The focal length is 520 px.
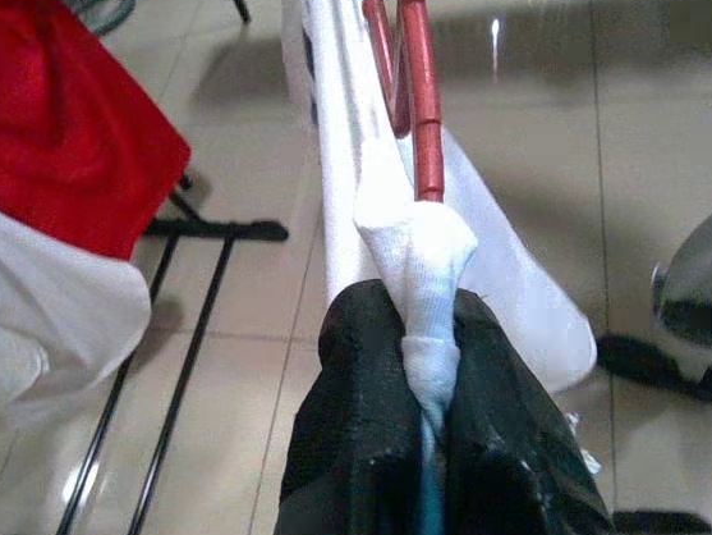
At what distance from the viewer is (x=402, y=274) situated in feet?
0.238

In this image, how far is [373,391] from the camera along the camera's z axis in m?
0.063

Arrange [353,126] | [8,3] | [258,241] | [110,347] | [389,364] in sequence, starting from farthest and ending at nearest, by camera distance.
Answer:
1. [258,241]
2. [110,347]
3. [8,3]
4. [353,126]
5. [389,364]

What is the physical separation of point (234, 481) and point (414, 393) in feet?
2.931

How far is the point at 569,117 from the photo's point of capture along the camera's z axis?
1.037 meters

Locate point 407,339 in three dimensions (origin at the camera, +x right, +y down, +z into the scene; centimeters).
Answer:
(0.7, 0.9, 6.7)

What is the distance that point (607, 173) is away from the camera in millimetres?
964

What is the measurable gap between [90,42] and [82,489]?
0.743 metres

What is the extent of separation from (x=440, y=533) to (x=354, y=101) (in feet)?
0.351

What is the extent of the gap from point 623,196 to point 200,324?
2.737 ft

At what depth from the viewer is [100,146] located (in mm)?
802

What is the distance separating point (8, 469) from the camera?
989mm

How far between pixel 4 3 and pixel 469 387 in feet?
2.534

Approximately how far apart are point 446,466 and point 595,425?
0.833 m

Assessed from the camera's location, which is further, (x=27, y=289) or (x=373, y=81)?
(x=27, y=289)

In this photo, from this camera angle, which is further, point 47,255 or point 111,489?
point 111,489

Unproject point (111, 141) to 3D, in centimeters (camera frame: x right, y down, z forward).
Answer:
(-37.6, -19.4, 81.2)

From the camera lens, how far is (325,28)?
16.3 cm

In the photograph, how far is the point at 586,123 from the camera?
3.352 feet

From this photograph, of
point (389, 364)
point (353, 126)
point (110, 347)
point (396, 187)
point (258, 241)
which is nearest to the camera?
point (389, 364)

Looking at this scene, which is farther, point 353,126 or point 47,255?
point 47,255

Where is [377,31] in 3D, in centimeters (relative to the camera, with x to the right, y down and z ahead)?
(0.6, -6.5, 14.4)

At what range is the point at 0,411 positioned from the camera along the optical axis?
25.54 inches
